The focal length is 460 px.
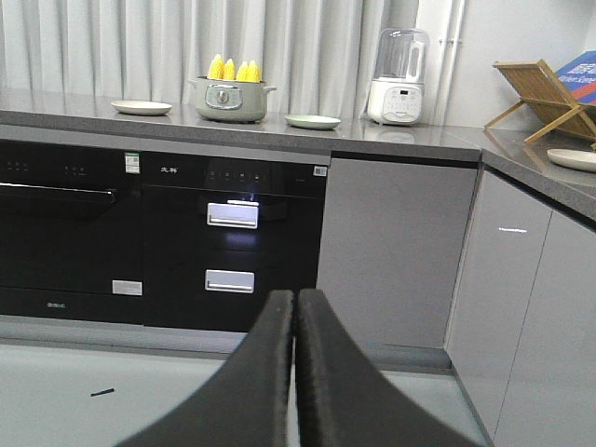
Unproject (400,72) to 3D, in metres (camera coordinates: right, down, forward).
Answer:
(0.414, -0.550, 1.852)

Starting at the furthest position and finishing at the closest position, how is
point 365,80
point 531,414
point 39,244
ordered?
1. point 365,80
2. point 39,244
3. point 531,414

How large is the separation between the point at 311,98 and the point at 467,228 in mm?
880

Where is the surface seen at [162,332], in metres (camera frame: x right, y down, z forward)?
(-0.477, 0.438, 1.636)

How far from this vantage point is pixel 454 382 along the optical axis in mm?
1626

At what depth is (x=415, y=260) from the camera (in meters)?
1.549

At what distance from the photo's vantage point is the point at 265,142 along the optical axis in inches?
55.23

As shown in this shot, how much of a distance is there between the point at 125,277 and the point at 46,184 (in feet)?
1.269

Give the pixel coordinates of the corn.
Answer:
(230,70)

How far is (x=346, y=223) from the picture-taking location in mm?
1479

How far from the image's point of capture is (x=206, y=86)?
157.7 centimetres

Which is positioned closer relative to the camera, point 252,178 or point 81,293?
point 252,178

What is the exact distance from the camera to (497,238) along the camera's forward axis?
4.196 feet

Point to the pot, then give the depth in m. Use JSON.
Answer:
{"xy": [230, 99], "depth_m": 1.570}

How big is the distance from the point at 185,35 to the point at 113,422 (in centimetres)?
144.6

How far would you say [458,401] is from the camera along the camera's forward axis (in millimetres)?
1525

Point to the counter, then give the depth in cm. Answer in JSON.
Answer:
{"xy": [400, 139], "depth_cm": 150.9}

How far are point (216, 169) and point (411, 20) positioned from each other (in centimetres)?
108.4

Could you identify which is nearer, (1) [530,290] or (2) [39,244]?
(1) [530,290]

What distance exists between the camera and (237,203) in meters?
1.461
